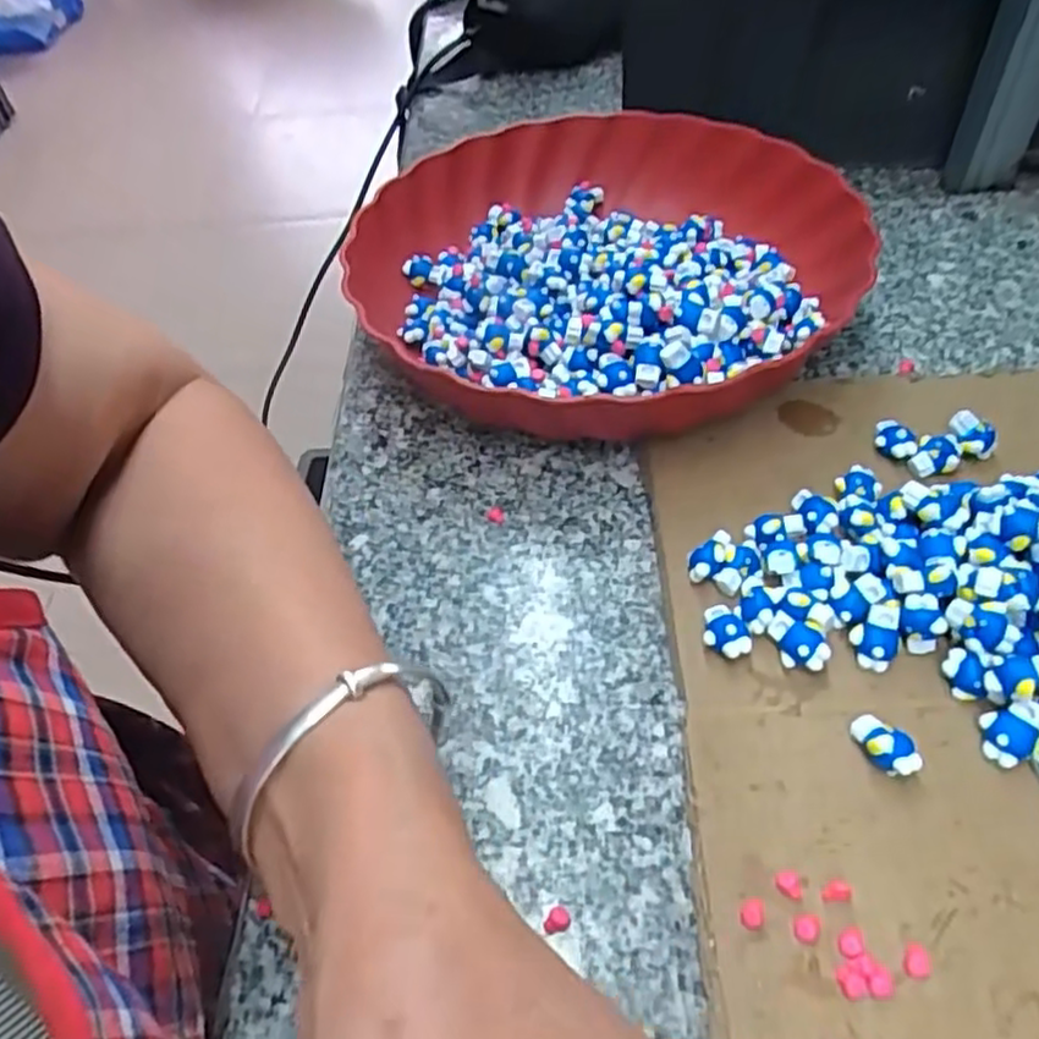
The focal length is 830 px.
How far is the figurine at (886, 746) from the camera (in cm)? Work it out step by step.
Opposite edges: (849, 724), (922, 769)
True size: about 2.7 cm
Size in pixels = sqrt((922 - 849)^2 + (769 - 724)^2) = 86 px
Depth = focal length * true size / size in pixels = 830 * 2.7 / 86 = 26.1 cm
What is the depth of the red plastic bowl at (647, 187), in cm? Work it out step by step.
Opposite edges: (341, 275), (876, 275)
True size: about 27.1 cm
Size in pixels = 876 - 341 = 535 px
Depth = focal length * true size / size in pixels = 830 * 27.1 / 535 = 42.0 cm
